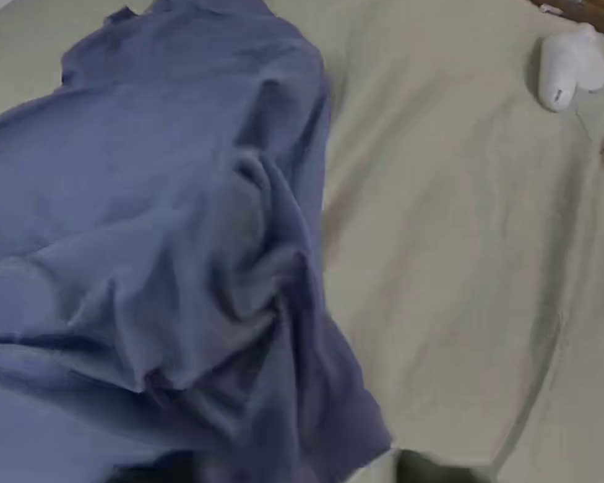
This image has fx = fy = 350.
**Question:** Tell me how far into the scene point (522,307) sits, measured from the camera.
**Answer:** 15cm

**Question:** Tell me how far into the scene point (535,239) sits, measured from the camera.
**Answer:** 16cm

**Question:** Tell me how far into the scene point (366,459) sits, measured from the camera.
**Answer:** 12cm

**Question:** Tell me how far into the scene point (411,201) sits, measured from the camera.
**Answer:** 18cm

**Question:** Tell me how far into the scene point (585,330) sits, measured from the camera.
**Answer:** 14cm

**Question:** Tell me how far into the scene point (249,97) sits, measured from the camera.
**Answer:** 20cm

